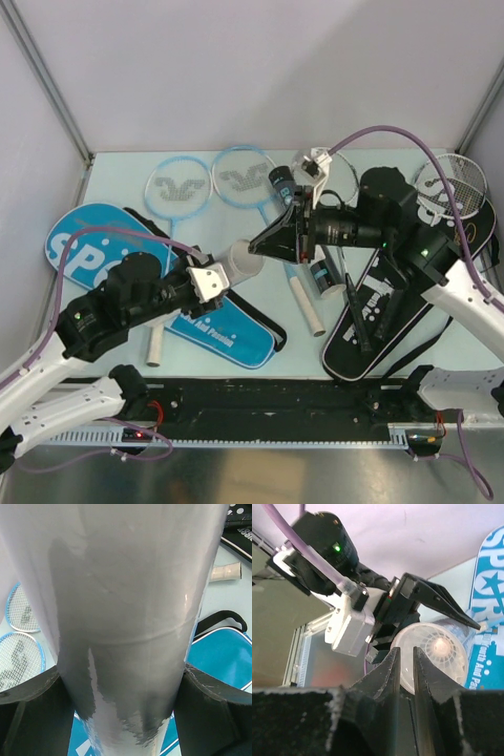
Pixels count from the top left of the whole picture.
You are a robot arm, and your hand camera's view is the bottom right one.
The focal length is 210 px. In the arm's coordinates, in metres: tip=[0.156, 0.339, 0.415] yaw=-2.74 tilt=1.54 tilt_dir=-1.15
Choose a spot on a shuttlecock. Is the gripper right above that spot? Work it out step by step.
Shuttlecock: at (438, 646)
Spot straight below the gripper: (490, 739)
Gap right in the picture: about 0.011 m, after correcting for the viewing angle (in raw pixels, the point is left of the landing spot)
Gap up in the picture: about 0.024 m
Picture right, in the arm's axes = (cos(yaw), sin(yaw)) = (cos(-2.74), sin(-2.74)) = (-0.920, -0.391)
Picture up, in the arm's axes = (-sin(yaw), cos(yaw)) = (0.391, -0.920)
Move = gap right * picture right + gap up * picture up = 0.011 * (-0.920, -0.391) + 0.024 * (0.391, -0.920) = (-0.001, -0.026) m
Target = tip + move = (0.156, 0.339) + (-0.001, -0.026) = (0.155, 0.313) m
Length of the move = sqrt((-0.001)^2 + (-0.026)^2) = 0.026 m
Lined up (within 0.02 m)? 0.026 >= 0.02, so no
